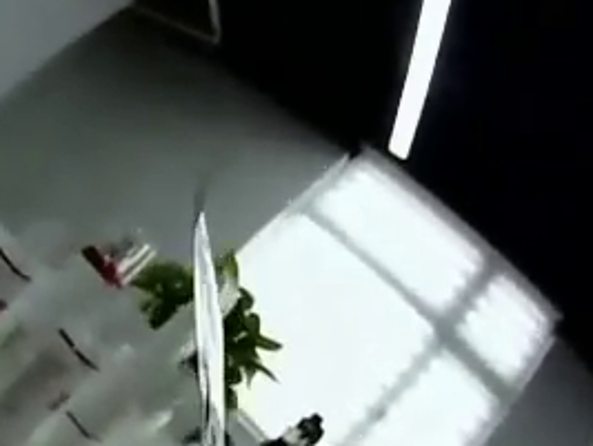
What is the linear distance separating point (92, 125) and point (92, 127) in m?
0.03

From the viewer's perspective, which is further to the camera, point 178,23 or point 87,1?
point 178,23

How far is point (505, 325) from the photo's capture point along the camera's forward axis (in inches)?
106.12

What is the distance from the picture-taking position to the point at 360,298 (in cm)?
270.9

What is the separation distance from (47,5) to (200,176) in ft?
4.96

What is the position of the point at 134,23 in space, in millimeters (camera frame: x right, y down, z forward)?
(-1375, -1883, 3864)

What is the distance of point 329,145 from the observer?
3.20m

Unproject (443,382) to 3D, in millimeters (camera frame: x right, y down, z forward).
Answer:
(868, 870, 2502)

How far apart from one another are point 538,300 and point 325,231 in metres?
1.49

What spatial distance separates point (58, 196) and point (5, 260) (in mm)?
2871

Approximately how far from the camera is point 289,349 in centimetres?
254.1

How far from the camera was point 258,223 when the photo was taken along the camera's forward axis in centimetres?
289.3

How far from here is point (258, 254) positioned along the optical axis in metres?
2.80

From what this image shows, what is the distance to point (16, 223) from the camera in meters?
2.81

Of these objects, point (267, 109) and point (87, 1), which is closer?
point (87, 1)

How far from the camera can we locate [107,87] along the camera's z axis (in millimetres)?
3430

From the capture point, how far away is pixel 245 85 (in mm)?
3458

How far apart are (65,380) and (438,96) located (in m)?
2.52

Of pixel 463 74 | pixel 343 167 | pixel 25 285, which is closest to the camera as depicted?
pixel 25 285

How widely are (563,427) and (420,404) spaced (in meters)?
1.02

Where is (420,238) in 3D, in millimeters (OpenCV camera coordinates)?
(790, 79, 2919)

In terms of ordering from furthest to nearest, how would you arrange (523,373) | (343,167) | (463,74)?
(343,167)
(523,373)
(463,74)

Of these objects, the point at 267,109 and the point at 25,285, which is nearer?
the point at 25,285
